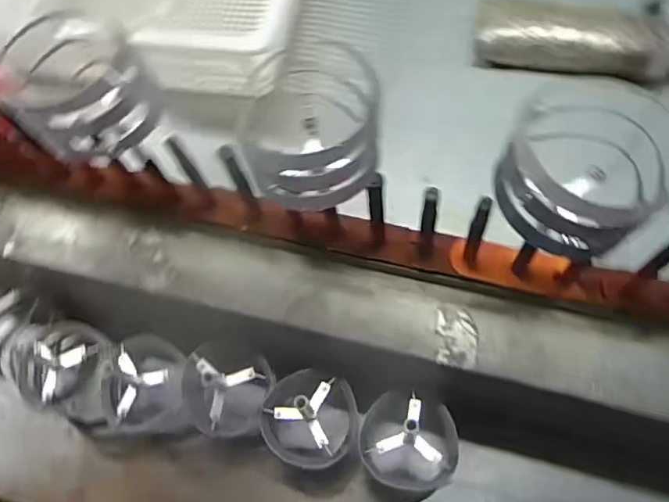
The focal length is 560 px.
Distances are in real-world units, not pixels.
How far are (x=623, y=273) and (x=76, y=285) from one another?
67.6 centimetres

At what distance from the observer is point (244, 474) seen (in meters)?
0.704

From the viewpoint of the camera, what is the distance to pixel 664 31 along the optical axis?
66.5 cm

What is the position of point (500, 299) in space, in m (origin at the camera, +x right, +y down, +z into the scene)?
(0.184, 0.053, 0.620)

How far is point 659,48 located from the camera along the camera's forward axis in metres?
0.670

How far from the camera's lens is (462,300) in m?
0.619

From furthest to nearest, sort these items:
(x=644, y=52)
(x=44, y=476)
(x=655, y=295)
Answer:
(x=44, y=476) → (x=644, y=52) → (x=655, y=295)

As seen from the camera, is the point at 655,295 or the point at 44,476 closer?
the point at 655,295

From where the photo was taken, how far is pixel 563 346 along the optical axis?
1.962 feet

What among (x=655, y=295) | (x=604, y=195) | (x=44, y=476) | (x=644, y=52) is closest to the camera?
(x=604, y=195)

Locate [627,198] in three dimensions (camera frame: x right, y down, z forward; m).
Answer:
(0.233, -0.042, 0.438)

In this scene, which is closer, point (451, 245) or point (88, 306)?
point (451, 245)

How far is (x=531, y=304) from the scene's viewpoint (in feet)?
2.028

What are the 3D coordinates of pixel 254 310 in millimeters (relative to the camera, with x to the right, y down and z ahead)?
(-90, 67, 635)

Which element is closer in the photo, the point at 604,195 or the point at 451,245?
the point at 604,195

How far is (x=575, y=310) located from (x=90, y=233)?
58.9cm

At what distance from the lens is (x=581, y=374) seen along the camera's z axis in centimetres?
58.8

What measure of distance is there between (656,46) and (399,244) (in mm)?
404

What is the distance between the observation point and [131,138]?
509mm

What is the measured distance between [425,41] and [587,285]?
1.404 feet

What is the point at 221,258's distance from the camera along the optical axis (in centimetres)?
68.3

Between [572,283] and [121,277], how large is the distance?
1.700 feet

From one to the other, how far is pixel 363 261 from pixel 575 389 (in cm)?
26.3
